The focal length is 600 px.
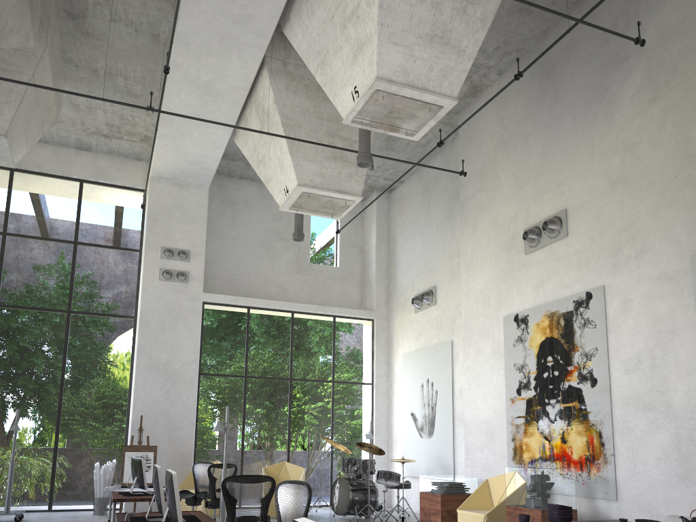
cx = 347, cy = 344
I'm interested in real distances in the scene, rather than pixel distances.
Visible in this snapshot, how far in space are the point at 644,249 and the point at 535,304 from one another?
224cm

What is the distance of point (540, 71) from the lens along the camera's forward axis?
1037 centimetres

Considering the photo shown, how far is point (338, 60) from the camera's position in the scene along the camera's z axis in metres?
8.05

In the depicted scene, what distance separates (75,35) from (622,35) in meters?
8.91

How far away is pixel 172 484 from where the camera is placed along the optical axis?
4.61 meters

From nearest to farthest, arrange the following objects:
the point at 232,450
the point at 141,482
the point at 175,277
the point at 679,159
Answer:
1. the point at 679,159
2. the point at 141,482
3. the point at 175,277
4. the point at 232,450

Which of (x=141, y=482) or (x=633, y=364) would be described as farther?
(x=141, y=482)

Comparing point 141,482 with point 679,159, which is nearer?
point 679,159

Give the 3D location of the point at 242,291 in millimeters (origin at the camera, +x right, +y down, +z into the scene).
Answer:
(-2758, -1378, 15581)

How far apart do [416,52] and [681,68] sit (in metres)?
3.47

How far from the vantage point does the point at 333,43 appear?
8.08 meters

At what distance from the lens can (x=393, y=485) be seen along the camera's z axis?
12.4 metres

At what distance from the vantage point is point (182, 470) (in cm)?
1358

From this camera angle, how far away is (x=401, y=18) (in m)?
7.09

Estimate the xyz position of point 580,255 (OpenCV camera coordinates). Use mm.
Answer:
(3545, -1346, 9118)

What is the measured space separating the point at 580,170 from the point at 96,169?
444 inches

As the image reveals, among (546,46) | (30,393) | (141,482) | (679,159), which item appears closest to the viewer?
(679,159)

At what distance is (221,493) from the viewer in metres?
9.82

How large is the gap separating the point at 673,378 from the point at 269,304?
9.75m

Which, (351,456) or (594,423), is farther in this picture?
(351,456)

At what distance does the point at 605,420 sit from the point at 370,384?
799 centimetres

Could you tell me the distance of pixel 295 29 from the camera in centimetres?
900

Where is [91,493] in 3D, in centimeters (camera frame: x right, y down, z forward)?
(-1206, 704, 2806)
